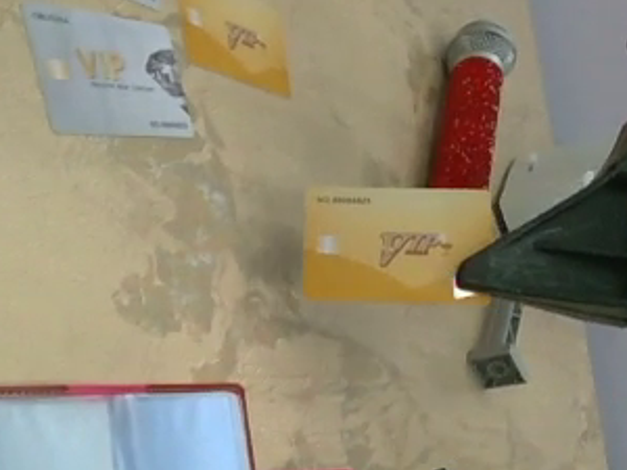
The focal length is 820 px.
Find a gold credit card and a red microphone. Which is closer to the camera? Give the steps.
Gold credit card: pixel (396, 243), depth: about 37.7 cm
Red microphone: pixel (467, 105), depth: about 57.2 cm
Comparison: 37.7 < 57.2
Answer: gold credit card
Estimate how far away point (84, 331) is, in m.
0.31
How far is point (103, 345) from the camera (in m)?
0.32
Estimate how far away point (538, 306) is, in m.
0.37
